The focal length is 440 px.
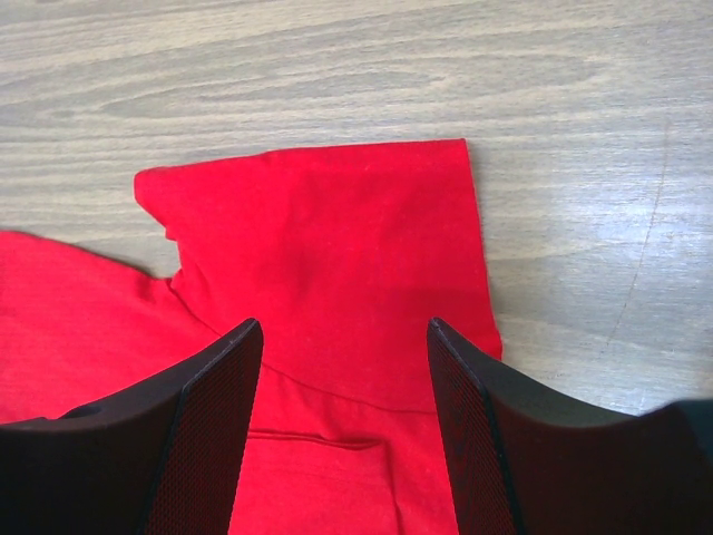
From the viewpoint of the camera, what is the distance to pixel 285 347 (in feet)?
0.786

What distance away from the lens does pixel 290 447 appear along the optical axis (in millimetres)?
245

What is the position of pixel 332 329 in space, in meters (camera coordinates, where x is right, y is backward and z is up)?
(-0.014, -0.230, -0.031)

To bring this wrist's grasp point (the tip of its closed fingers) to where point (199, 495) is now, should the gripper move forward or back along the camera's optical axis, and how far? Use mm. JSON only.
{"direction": "back", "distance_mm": 59}

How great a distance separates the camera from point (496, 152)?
196 millimetres

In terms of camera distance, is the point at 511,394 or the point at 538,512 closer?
the point at 538,512

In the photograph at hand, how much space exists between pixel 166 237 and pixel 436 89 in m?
0.172

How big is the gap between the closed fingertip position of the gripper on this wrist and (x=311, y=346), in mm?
91

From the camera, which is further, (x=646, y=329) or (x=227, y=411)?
(x=646, y=329)

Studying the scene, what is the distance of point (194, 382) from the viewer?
0.296ft

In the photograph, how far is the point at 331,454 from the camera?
0.772 feet

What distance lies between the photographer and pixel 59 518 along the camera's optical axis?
54 millimetres

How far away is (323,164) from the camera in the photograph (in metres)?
0.210

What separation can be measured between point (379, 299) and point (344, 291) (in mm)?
19

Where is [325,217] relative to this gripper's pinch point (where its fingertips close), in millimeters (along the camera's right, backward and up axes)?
(-11, -70, 46)

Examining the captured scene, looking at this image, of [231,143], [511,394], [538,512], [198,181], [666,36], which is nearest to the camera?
[538,512]

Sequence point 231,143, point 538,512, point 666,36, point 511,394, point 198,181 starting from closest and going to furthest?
point 538,512, point 511,394, point 666,36, point 198,181, point 231,143

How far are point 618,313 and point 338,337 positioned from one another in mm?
131

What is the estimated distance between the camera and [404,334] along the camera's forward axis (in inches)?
8.58

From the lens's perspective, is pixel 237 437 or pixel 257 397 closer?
pixel 237 437

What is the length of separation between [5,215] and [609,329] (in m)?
0.388

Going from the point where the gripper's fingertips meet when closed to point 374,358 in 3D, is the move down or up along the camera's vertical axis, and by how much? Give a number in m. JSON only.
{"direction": "down", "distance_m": 0.026}

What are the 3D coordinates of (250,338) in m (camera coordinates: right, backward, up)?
(-0.033, -0.130, -0.020)

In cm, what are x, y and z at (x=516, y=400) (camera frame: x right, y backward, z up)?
(2.8, -7.8, -2.3)

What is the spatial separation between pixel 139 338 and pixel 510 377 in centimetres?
25.3

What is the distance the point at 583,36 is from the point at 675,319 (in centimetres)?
12.3

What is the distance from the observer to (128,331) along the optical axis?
0.279m
